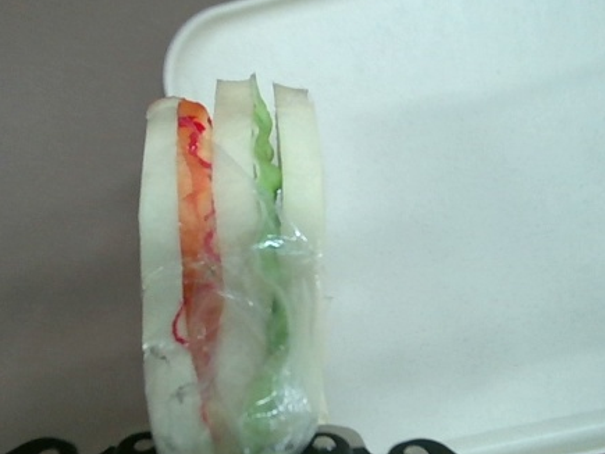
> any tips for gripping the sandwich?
Grip it gently across the bread slices with low force so the soft bread and filling don't get crushed.
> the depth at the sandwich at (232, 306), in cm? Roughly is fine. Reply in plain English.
The sandwich at (232, 306) has a depth from the camera of 13 cm.
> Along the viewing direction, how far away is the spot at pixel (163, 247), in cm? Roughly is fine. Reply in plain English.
The distance from the camera to the spot at pixel (163, 247) comes out to 13 cm.
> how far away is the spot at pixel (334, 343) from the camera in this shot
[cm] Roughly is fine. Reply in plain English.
The distance between the lens and the spot at pixel (334, 343) is 29 cm.
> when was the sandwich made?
Can't tell from the photo.
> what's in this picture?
A sandwich in clear wrap with orange-red and green fillings, held over a pale tray-like surface, with dark gripper parts along the bottom edge.
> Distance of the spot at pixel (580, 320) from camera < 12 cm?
no
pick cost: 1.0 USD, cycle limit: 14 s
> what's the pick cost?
1.0 USD
